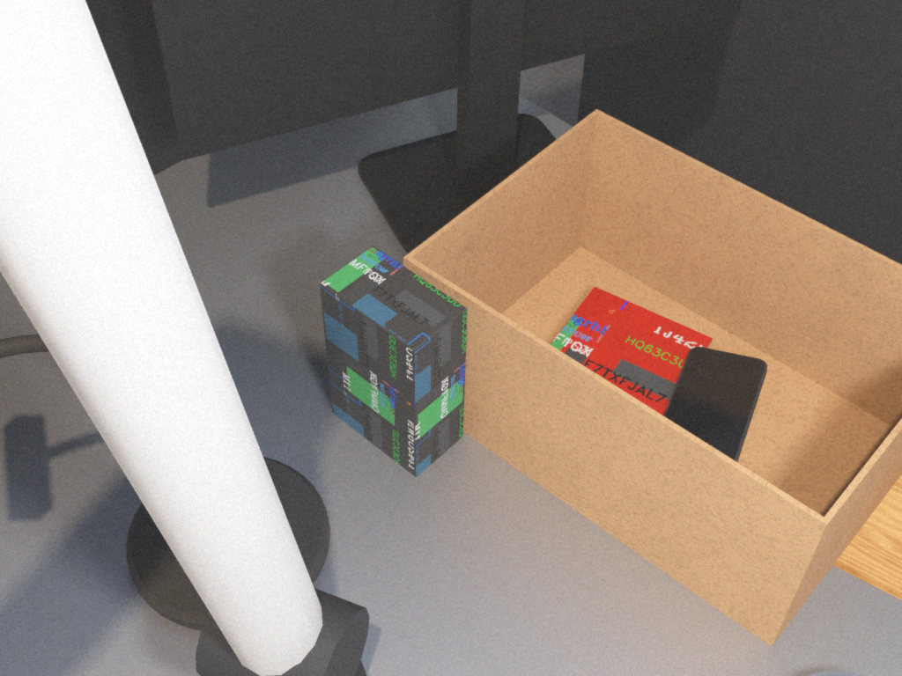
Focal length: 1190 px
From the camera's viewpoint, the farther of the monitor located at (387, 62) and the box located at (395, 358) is the monitor.
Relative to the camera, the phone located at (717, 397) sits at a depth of 40.7 inches.
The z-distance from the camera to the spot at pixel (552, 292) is 45.6 inches.
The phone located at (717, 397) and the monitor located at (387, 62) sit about 16.8 inches from each other.
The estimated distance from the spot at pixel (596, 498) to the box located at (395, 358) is 7.9 inches.
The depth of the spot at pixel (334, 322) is 37.6 inches.
